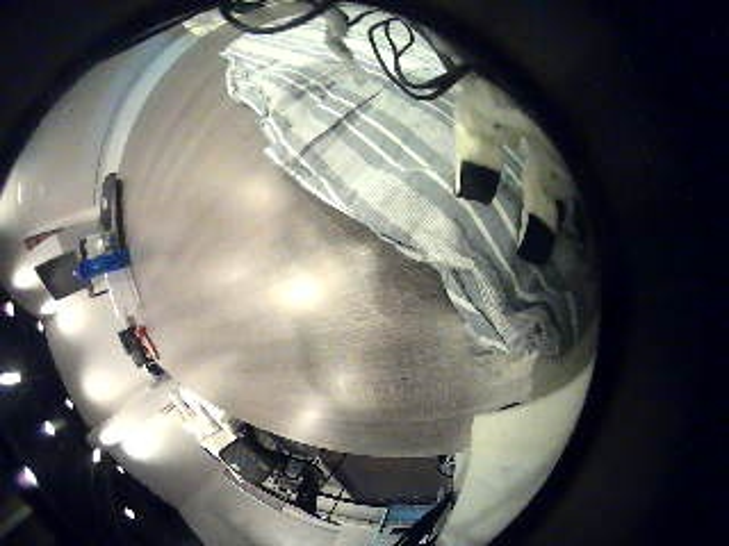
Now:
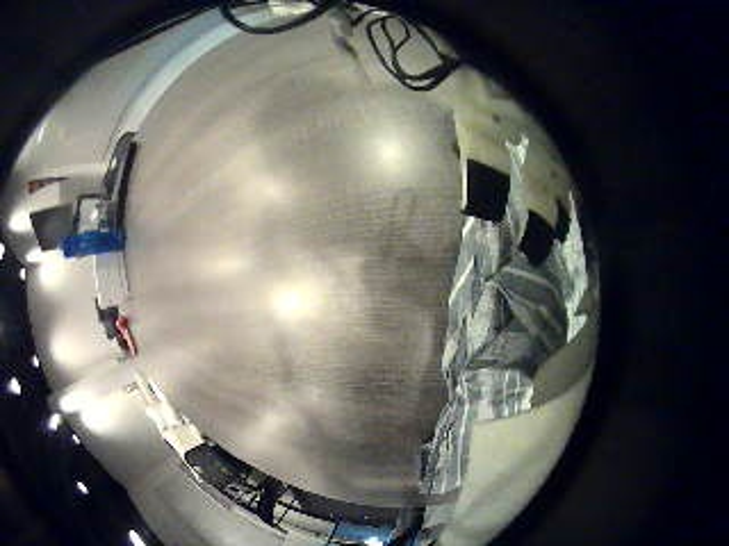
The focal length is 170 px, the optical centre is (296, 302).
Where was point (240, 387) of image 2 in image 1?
[213, 322]
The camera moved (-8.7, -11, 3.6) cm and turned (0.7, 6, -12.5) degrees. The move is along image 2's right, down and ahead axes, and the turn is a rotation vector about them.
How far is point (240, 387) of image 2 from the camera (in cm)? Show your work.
In image 1: (213, 322)
Lens distortion: too large to triangulate
Estimated depth ≈ 20.4 cm
